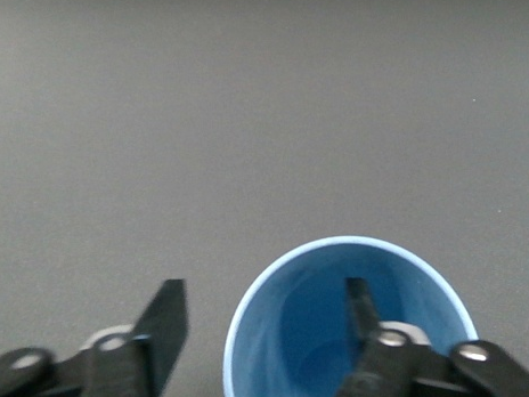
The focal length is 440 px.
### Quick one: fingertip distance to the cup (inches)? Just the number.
2.4

